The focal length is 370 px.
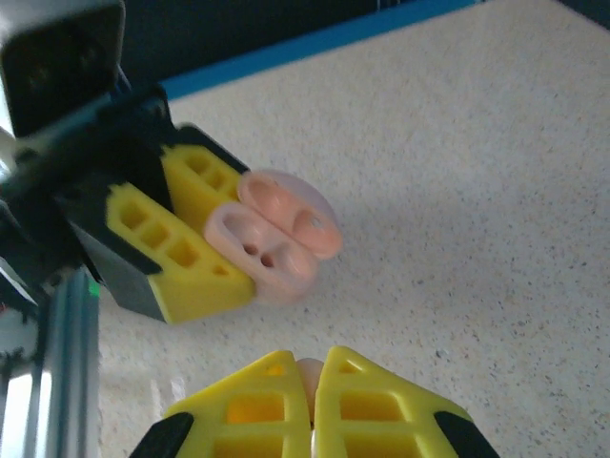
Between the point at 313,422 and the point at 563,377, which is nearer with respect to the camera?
the point at 313,422

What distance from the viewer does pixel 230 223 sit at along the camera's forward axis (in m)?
0.144

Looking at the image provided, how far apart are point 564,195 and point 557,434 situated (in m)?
0.223

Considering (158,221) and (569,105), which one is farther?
(569,105)

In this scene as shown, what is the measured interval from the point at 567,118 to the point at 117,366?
536mm

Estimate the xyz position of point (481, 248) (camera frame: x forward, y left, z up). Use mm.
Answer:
(345, -163, -15)

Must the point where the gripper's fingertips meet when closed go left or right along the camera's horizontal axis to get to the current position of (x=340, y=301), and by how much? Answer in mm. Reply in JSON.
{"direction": "right", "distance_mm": 29}

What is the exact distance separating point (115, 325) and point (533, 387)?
359 millimetres

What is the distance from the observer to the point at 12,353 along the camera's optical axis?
0.338 metres

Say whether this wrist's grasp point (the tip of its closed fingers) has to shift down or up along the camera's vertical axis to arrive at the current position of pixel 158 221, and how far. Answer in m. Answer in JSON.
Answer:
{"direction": "up", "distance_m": 0.039}

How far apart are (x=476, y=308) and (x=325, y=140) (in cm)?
25.6

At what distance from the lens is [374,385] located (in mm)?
72

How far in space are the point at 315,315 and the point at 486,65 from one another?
1.351 feet

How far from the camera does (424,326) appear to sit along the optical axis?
12.28 inches

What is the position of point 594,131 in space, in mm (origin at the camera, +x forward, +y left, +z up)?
(406, -316, 112)

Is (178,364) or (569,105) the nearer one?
(178,364)

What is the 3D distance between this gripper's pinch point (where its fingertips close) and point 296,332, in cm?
23.7

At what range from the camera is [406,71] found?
20.17 inches

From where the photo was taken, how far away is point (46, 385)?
0.330 metres

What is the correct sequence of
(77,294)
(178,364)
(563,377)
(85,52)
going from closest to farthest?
(85,52)
(563,377)
(178,364)
(77,294)

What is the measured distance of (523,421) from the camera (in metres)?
0.264

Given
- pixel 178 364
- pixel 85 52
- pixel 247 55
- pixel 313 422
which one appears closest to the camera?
pixel 313 422

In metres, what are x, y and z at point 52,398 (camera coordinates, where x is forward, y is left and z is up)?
(0.323, 0.222, -0.145)

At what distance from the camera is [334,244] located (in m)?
0.147

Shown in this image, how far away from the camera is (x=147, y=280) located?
0.424 feet

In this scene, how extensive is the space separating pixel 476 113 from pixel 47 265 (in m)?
0.457

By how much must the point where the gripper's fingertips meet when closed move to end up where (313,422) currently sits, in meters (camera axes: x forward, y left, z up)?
(-0.032, 0.000, 0.004)
